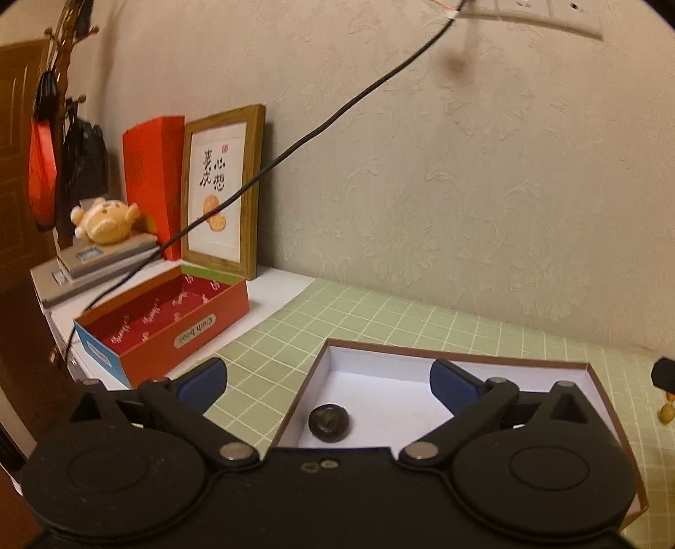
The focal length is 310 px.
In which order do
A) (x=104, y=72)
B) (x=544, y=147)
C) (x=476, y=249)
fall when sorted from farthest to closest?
(x=104, y=72), (x=476, y=249), (x=544, y=147)

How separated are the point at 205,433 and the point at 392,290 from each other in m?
0.512

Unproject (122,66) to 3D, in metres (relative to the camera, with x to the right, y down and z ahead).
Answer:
(-0.769, -0.805, 0.745)

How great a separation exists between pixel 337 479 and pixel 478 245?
469 millimetres

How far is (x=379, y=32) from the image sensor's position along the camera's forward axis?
38.4cm

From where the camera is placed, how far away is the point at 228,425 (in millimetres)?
283

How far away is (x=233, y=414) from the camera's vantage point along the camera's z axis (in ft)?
0.974

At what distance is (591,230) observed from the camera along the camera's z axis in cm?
34.3

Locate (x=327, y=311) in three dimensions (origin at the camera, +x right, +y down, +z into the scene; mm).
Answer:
(-6, 39, 481)

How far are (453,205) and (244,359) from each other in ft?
1.233

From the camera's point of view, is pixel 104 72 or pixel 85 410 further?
pixel 104 72

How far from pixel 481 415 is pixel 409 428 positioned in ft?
0.771

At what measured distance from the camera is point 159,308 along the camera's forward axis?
495mm

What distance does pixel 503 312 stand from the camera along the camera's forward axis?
0.464 meters

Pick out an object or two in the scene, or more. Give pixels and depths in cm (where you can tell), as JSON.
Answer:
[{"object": "black cable", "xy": [335, 117]}, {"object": "red carton", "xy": [154, 178], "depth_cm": 65.2}, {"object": "open red box", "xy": [168, 320]}, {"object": "plush bear", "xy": [105, 222], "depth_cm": 61.7}, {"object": "small orange fruit", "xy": [666, 412]}]

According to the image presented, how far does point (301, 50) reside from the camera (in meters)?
0.459

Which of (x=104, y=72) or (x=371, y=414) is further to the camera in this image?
(x=104, y=72)

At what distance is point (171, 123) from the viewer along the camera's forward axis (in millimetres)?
603
